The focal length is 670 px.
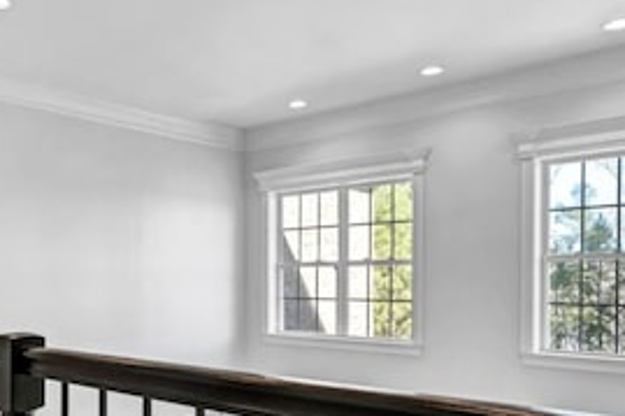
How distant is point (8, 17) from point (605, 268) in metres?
4.09

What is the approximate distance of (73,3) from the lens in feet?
11.5

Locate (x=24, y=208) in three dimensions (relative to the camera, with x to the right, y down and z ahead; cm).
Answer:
(-210, -1, 457)

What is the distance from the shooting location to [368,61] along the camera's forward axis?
190 inches

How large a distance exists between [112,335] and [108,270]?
544mm

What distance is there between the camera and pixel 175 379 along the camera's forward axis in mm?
1006

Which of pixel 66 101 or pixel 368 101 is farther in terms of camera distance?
pixel 368 101

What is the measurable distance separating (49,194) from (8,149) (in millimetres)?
460

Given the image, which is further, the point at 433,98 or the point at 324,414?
the point at 433,98

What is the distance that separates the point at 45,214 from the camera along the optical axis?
186 inches

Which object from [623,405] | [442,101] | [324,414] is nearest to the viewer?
[324,414]

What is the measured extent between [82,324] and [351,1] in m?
3.04

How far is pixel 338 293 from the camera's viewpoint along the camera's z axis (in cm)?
612

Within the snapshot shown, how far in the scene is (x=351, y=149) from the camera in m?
6.01

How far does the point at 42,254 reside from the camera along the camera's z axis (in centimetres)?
468

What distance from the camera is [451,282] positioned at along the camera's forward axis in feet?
17.6

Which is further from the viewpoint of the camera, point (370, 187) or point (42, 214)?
point (370, 187)

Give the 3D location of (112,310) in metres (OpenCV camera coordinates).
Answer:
(-1.64, 0.84, 5.22)

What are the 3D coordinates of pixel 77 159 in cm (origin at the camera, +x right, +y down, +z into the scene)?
(-185, -39, 504)

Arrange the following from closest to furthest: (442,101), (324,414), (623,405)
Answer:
1. (324,414)
2. (623,405)
3. (442,101)

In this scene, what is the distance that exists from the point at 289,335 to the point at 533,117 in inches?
107

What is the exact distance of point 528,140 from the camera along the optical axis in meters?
5.12

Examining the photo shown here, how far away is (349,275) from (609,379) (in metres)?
2.15
